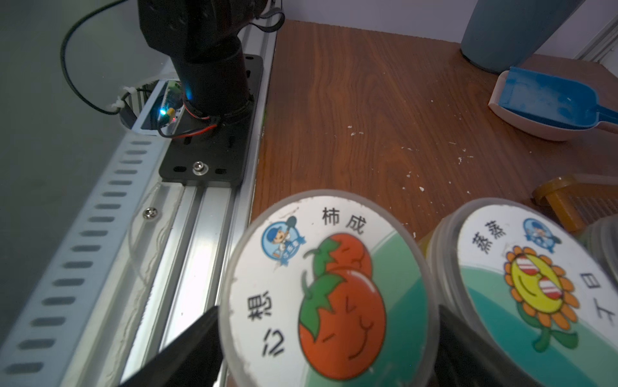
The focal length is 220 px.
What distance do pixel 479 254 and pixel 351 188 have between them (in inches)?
5.28

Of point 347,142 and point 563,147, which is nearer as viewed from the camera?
point 347,142

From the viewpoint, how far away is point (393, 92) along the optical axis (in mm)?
334

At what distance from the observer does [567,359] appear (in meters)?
0.084

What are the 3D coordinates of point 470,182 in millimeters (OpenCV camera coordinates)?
(184, -12, 255)

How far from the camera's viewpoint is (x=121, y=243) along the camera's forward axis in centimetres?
17.0

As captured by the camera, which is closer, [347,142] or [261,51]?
[347,142]

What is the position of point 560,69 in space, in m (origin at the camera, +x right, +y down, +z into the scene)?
(0.509, -0.239, 0.446)

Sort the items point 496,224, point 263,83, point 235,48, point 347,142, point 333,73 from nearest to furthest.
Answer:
point 496,224 → point 235,48 → point 347,142 → point 263,83 → point 333,73

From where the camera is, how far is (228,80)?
0.204 metres

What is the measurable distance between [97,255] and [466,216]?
25.2 cm

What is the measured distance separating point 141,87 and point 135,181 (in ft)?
0.320

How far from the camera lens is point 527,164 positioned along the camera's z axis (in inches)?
11.18

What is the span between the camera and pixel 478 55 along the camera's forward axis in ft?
1.240

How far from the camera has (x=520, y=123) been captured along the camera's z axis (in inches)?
12.20

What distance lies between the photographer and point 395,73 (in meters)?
0.363

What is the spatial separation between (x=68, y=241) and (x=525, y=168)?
0.480m
